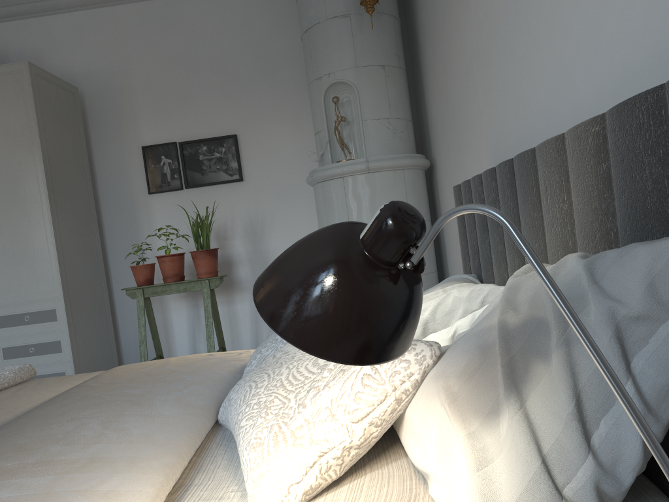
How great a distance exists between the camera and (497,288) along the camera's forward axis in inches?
48.4

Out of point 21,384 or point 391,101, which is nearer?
point 21,384

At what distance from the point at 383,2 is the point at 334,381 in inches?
119

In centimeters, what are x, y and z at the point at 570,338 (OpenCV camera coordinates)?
(28, 9, 70)

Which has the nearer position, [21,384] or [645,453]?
[645,453]

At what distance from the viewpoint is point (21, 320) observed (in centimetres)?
345

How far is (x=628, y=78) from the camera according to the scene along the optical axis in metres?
1.11

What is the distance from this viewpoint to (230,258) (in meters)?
4.14

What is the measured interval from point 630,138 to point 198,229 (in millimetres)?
3091

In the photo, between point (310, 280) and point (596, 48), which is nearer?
point (310, 280)

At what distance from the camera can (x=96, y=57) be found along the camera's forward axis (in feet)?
13.5

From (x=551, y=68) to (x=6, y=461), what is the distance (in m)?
1.49

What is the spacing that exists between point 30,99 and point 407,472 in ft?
11.1

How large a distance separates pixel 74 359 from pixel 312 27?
2.44m

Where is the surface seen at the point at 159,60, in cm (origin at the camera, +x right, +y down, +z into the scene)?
(-124, -142, 410)

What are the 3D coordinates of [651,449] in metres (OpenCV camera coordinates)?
(0.19, 0.11, 0.35)

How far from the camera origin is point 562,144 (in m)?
1.06

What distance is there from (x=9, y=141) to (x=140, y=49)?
1181 mm

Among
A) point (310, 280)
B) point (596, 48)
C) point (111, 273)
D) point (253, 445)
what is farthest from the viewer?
point (111, 273)

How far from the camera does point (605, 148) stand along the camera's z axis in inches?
35.0

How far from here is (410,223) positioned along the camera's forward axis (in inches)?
18.0

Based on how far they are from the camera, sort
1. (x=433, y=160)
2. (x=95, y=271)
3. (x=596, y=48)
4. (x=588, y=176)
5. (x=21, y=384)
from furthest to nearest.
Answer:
(x=95, y=271), (x=433, y=160), (x=21, y=384), (x=596, y=48), (x=588, y=176)

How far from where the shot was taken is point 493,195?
62.8 inches
